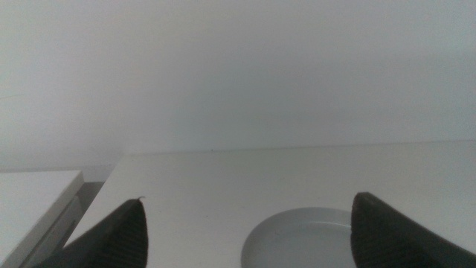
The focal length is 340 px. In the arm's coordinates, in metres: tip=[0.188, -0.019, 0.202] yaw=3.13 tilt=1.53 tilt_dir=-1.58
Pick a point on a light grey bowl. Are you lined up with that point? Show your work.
Light grey bowl: pixel (300, 239)
Going straight down, the gripper lands: below the picture
Offset right in the picture ≈ 0.073 m
Offset up in the picture ≈ 0.228 m
Picture right, in the arm's axes = (cos(yaw), sin(yaw)) = (cos(3.13), sin(3.13)) = (-1.000, 0.012)
Picture up, in the arm's axes = (-sin(yaw), cos(yaw)) = (-0.012, -1.000)
Move = offset right × picture right + offset up × picture up = 0.073 × (-1.000, 0.012) + 0.228 × (-0.012, -1.000) = (-0.076, -0.227) m
Goal = tip + move = (0.188, -0.019) + (-0.076, -0.227) = (0.112, -0.246) m
Length of the move = √((-0.076)² + (-0.227)²) = 0.239 m
Lined up (within 0.02 m)? 0.239 ≥ 0.02, so no
